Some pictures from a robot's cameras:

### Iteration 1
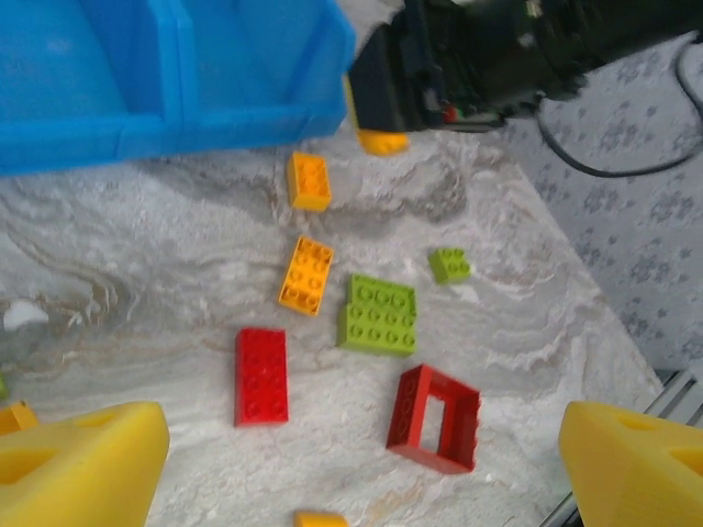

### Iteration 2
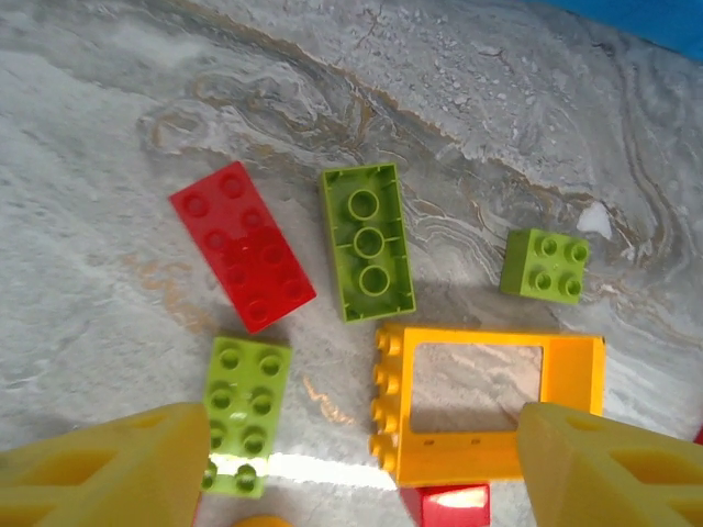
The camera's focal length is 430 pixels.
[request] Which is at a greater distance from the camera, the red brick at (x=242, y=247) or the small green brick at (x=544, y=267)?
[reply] the small green brick
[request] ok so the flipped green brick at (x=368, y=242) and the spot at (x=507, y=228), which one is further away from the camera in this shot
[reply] the spot at (x=507, y=228)
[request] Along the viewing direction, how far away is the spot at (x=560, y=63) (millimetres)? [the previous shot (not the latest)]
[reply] approx. 193 mm
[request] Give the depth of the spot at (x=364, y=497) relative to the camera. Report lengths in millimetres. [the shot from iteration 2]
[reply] approx. 205 mm
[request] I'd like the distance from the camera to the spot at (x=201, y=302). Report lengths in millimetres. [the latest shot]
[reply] approx. 188 mm
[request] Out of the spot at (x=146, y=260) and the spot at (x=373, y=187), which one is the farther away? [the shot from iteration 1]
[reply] the spot at (x=373, y=187)
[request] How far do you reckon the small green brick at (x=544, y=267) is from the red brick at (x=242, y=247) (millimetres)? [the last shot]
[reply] approx. 136 mm
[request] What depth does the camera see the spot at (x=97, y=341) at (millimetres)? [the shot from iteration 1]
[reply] approx. 269 mm
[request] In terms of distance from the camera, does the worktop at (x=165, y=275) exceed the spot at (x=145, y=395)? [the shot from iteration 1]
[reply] yes
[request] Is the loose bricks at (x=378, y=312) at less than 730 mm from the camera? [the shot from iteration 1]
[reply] yes
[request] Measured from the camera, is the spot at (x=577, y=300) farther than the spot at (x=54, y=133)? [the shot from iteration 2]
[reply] yes
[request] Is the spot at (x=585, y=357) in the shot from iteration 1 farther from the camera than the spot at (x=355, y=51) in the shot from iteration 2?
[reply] yes
